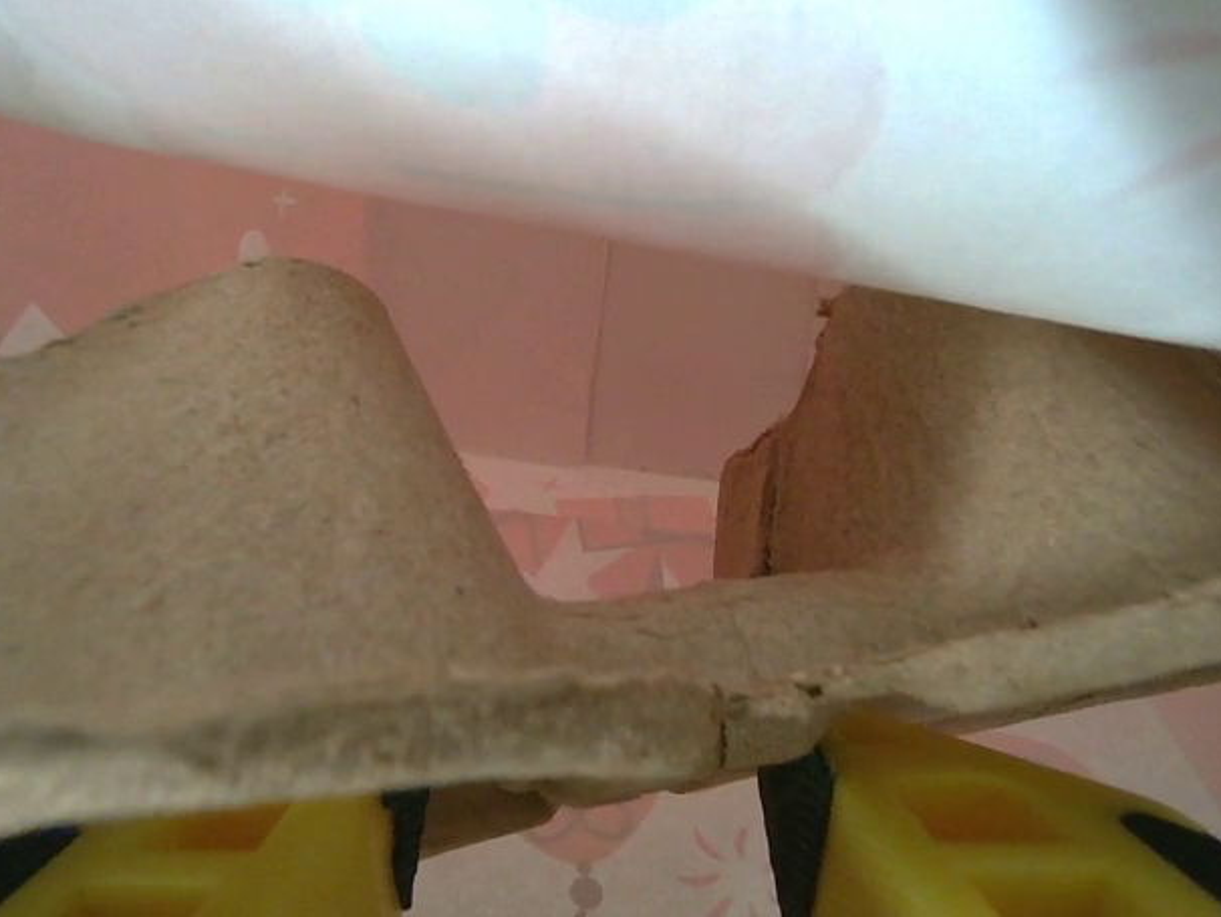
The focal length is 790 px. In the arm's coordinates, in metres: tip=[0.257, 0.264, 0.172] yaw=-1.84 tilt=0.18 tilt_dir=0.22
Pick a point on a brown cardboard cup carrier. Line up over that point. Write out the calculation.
Brown cardboard cup carrier: at (345, 555)
Spot straight below the gripper: (631, 394)
Offset right in the image ≈ -0.019 m
Offset up in the image ≈ 0.032 m (as if seen from straight overhead; perspective puts the point's pixel below the landing spot)
Image right, in the arm's axes = (cos(yaw), sin(yaw)) = (cos(-1.84), sin(-1.84)) = (-0.266, -0.964)
Image up, in the arm's axes = (-sin(yaw), cos(yaw)) = (0.964, -0.266)
Move = offset right · image right + offset up · image up = -0.019 · (-0.266, -0.964) + 0.032 · (0.964, -0.266) = (0.036, 0.010) m
New position = tip + move = (0.257, 0.264) + (0.036, 0.010) = (0.293, 0.274) m
Length of the move = √(0.036² + 0.010²) = 0.037 m
Lined up before moving (within 0.02 m)? 0.037 ≥ 0.02, so no
